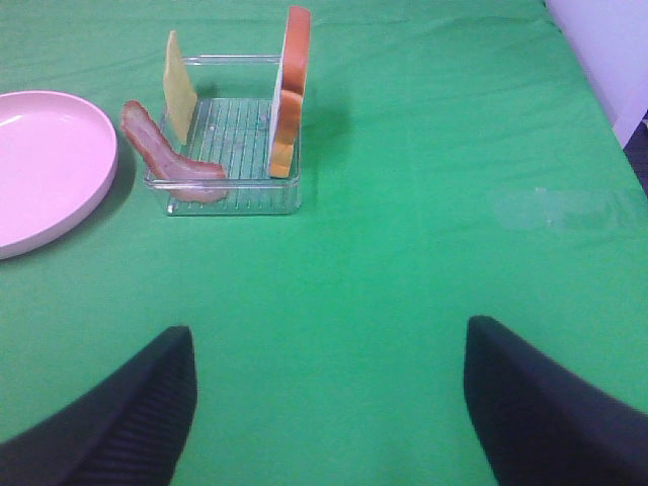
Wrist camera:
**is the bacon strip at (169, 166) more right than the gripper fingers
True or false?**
False.

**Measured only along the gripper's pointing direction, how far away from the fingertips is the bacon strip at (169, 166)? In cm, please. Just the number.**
33.8

